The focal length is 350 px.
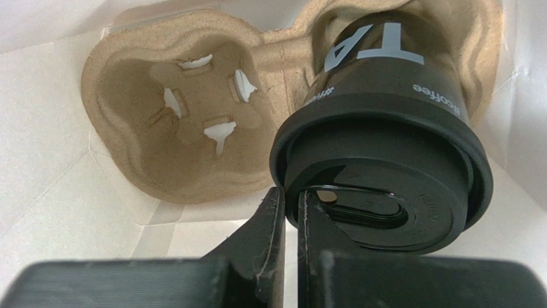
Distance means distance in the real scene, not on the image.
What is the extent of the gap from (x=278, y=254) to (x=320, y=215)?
2.8cm

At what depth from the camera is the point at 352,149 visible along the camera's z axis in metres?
0.123

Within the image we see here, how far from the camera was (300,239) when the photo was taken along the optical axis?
3.48 inches

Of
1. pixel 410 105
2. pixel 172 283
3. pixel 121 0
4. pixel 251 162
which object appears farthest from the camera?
pixel 251 162

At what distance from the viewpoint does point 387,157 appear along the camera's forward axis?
11.8 centimetres

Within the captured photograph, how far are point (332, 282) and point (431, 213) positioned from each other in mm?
112

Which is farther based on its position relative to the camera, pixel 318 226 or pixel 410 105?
pixel 410 105

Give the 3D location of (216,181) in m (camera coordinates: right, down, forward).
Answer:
(-0.039, 0.020, 0.250)

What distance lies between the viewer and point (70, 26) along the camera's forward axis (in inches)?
8.36

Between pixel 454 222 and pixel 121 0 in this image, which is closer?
pixel 454 222

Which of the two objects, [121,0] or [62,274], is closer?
[62,274]

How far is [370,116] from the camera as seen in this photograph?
0.123 m

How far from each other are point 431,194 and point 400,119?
29 mm

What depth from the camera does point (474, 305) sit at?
30 millimetres

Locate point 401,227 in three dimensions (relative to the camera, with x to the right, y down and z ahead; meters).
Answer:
(0.052, 0.030, 0.140)

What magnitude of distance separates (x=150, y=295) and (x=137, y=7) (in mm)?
215

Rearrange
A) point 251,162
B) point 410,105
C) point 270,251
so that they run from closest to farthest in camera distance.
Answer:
point 270,251
point 410,105
point 251,162

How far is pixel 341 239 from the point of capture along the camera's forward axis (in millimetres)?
88

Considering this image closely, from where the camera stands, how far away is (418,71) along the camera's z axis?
0.139 metres

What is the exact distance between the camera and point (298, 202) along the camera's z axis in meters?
0.120

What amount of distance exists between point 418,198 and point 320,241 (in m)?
0.058

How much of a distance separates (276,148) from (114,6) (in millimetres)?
143

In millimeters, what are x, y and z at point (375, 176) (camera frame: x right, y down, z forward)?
(37, 8, 126)
